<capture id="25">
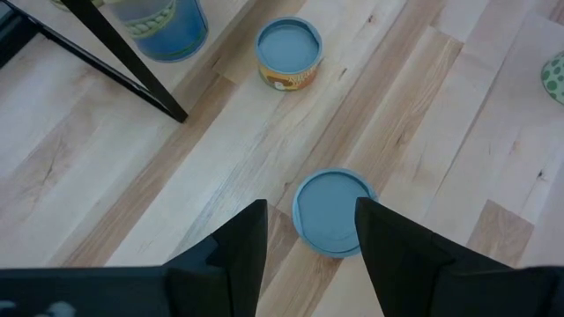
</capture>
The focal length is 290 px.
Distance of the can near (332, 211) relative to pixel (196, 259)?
Pixel (196, 259) and the can near (332, 211) are 16.3 centimeters apart.
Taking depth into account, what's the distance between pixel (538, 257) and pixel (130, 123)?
The segment joining pixel (538, 257) and pixel (130, 123) has a length of 40.7 centimeters.
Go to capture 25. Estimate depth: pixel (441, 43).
The picture puts pixel (441, 43) at a depth of 31.3 centimeters.
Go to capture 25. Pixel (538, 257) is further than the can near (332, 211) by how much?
Pixel (538, 257) is more remote from the camera than the can near (332, 211) by 4.1 centimeters.
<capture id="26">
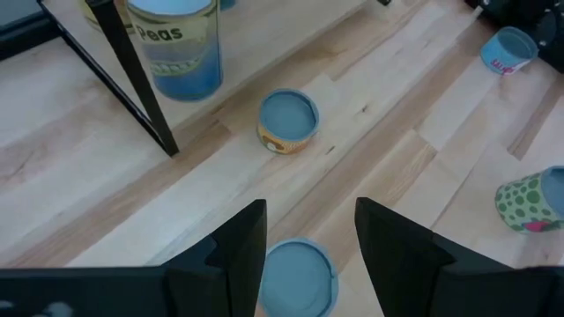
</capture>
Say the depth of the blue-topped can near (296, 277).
By my estimate, the blue-topped can near (296, 277) is 22.1 centimeters from the camera.
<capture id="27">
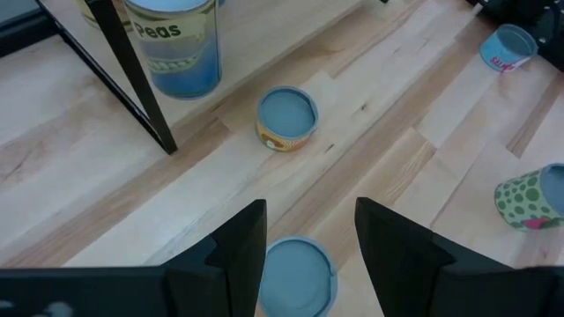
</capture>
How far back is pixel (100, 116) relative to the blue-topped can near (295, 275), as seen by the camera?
Pixel (100, 116) sits deeper in the scene than the blue-topped can near (295, 275), by 7.6 centimeters.
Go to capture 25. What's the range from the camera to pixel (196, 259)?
The distance from the camera to pixel (196, 259) comes out to 6.1 centimeters.
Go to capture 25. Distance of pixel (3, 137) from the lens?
Pixel (3, 137) sits 28.4 centimeters from the camera.
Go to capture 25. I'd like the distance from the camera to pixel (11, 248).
Pixel (11, 248) is at a depth of 25.7 centimeters.
